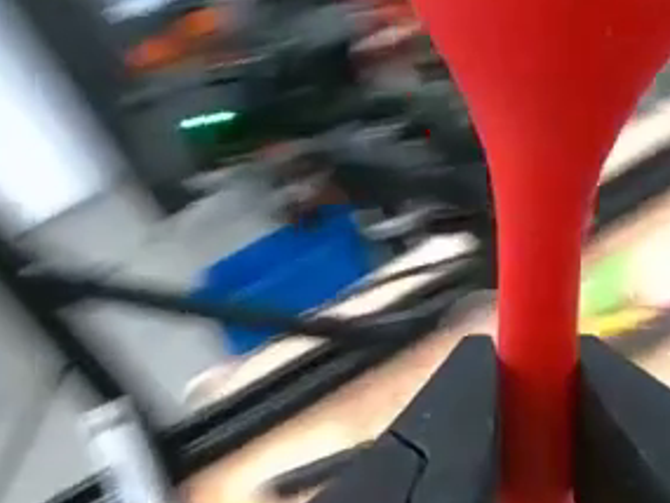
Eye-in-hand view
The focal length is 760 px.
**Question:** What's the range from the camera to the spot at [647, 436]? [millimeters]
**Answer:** 69 millimeters

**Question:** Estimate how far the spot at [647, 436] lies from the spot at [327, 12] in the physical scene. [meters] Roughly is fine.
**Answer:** 0.48 meters

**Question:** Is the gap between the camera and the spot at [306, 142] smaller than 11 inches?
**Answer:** no

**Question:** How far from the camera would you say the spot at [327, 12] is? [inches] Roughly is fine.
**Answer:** 20 inches

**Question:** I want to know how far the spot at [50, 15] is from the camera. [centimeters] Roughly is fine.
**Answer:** 384 centimeters

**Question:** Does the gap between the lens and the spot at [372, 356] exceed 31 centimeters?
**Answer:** yes

